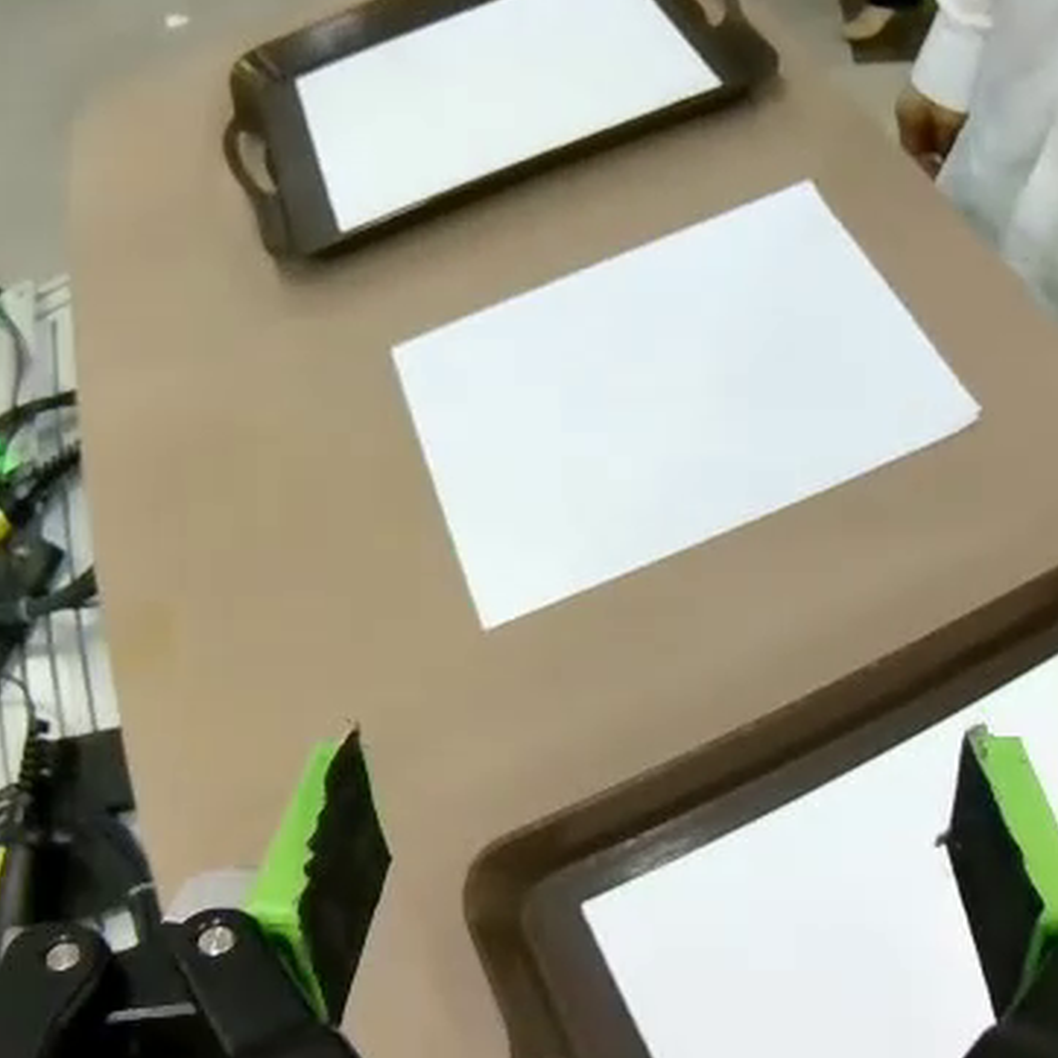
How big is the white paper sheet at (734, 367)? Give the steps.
Real size ≈ 29.5 cm
Edge pixels: (437, 490), (897, 301)
Apparent size = √((897 - 437)² + (490 - 301)²) = 497 px
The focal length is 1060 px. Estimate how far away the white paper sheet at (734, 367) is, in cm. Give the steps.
Distance = focal length × real size / apparent size = 1060 × 29.5 / 497 = 62.9 cm
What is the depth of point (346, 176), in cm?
74.3
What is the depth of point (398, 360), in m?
0.648
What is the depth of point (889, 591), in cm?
52.8
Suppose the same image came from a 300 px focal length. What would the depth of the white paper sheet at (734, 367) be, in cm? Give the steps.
Distance = focal length × real size / apparent size = 300 × 29.5 / 497 = 17.8 cm
